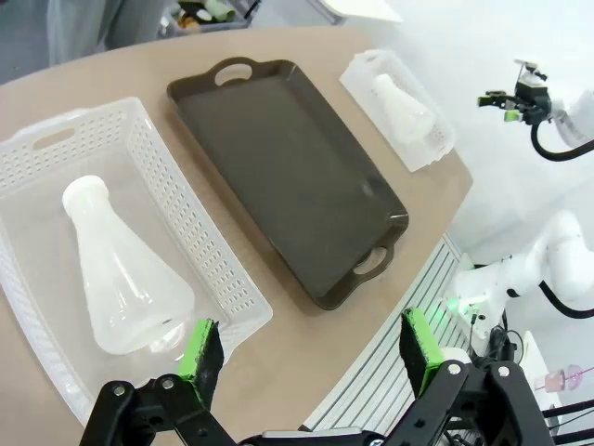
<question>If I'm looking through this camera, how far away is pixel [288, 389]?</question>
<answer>Approx. 38.0 centimetres.</answer>
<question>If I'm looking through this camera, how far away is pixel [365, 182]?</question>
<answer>Approx. 59.6 centimetres.</answer>
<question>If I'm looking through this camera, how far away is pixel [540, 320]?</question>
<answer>Approx. 133.6 centimetres.</answer>
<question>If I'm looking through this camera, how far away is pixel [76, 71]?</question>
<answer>Approx. 37.5 centimetres.</answer>
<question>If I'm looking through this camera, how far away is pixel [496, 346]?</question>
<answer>Approx. 86.7 centimetres.</answer>
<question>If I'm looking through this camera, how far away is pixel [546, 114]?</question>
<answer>Approx. 56.5 centimetres.</answer>
